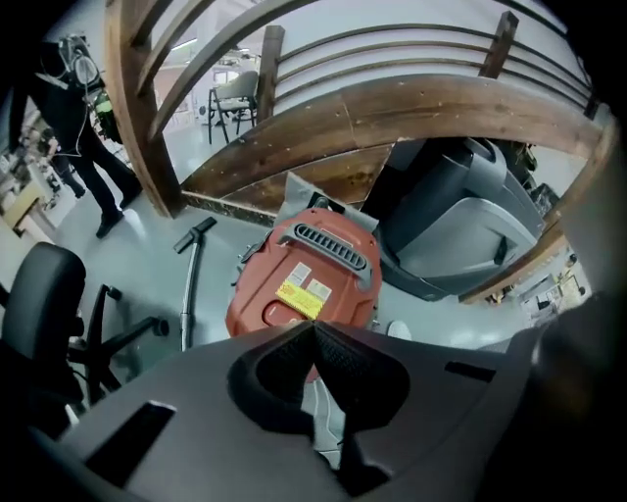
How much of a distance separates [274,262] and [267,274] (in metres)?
0.021

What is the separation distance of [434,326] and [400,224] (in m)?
0.625

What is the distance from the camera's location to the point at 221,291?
1.927ft

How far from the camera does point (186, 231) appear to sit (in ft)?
2.287

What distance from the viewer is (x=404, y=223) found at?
1.840 feet

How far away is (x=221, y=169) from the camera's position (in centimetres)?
57.0

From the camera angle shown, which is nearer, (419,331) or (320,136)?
(320,136)

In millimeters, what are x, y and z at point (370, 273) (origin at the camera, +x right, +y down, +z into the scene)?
(78, 32, 191)

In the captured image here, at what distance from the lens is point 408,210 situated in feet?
1.766

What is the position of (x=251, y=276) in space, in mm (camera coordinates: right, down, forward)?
(-92, 41, 210)

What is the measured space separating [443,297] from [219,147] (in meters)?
1.336

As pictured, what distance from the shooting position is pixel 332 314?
0.189 metres

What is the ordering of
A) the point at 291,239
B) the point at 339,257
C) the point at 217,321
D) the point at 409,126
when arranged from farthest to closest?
the point at 217,321, the point at 409,126, the point at 291,239, the point at 339,257

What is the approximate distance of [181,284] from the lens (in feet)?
1.794

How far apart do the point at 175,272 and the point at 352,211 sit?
2.698 feet

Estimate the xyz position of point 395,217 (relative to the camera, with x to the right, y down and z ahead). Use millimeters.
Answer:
(374, -147, 617)

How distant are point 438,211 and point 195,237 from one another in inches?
42.25

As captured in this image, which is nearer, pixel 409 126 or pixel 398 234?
pixel 409 126

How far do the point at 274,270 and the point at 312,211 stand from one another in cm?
13.8

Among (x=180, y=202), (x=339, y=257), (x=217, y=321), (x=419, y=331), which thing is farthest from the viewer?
(x=180, y=202)

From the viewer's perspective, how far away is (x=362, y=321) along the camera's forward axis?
204mm

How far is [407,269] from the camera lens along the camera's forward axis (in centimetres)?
62.1

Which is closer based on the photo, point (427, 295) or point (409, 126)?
point (409, 126)
